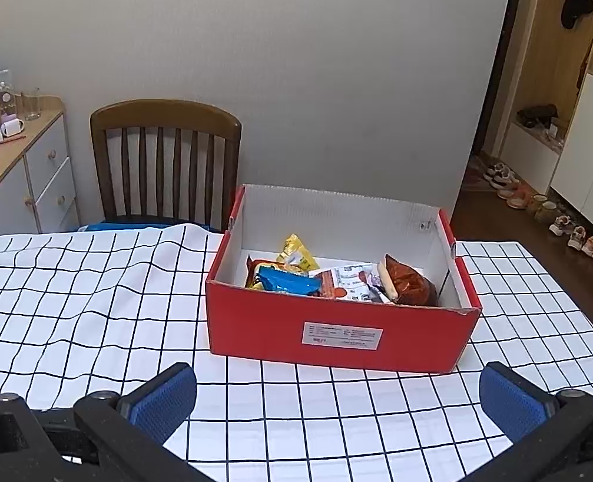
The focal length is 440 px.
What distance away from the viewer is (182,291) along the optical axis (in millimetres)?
567

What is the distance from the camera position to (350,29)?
1134 mm

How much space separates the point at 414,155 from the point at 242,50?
25.36 inches

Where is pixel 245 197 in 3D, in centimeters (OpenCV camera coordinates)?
(-7.0, -5.9, 60.0)

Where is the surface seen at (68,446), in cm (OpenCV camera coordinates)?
(-5.4, 4.6, 8.4)

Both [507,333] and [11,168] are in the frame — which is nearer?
[507,333]

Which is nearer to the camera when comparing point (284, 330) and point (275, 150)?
point (284, 330)

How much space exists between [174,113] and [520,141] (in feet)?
8.35

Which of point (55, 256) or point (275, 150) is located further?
point (275, 150)

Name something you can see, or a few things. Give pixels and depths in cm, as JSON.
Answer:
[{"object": "box", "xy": [343, 333], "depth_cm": 44.5}, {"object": "cloth", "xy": [48, 315], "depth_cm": 50.2}, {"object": "snacks", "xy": [343, 277], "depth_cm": 52.1}]

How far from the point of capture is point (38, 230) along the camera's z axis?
3.193ft

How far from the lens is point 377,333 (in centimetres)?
44.4

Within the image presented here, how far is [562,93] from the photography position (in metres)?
2.66

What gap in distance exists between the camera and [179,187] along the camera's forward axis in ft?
4.21

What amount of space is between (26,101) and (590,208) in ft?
8.90

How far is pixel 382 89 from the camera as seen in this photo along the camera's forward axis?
1.25 meters

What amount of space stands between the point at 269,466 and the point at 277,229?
1.117 feet

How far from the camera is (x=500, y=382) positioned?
113 millimetres
